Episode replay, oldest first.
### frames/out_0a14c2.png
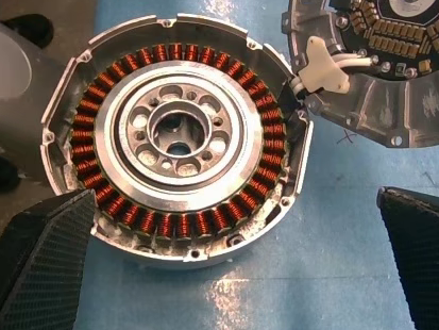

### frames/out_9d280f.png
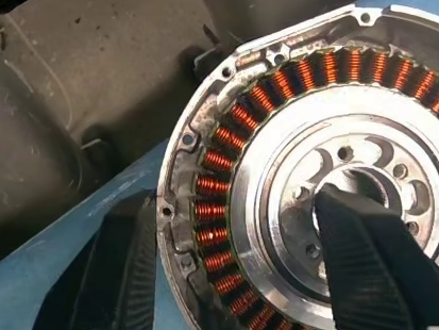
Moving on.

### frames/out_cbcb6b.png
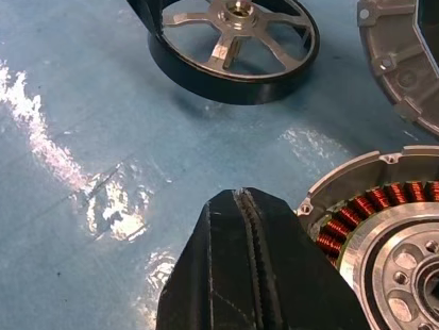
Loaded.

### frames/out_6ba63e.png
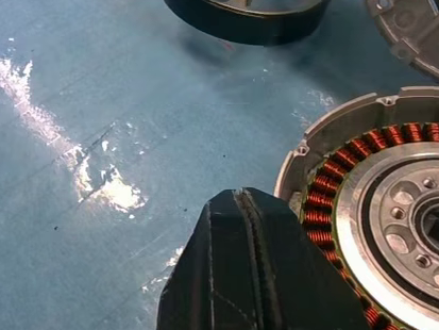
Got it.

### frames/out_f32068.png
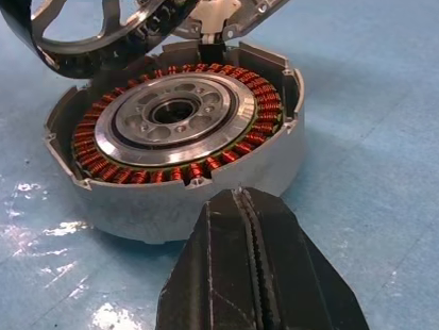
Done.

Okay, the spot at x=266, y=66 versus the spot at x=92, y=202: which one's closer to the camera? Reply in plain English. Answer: The spot at x=92, y=202 is in front.
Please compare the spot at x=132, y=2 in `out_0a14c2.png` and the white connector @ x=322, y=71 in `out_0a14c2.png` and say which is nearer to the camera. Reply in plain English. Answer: Should be the white connector @ x=322, y=71 in `out_0a14c2.png`.
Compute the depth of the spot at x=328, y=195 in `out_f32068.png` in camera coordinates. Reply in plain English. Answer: Approximately 16.0 centimetres.
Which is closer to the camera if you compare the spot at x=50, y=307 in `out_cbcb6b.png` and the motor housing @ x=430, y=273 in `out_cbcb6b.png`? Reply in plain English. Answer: The motor housing @ x=430, y=273 in `out_cbcb6b.png` is closer to the camera.
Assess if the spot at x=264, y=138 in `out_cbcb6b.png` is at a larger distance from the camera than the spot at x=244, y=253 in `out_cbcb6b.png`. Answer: yes
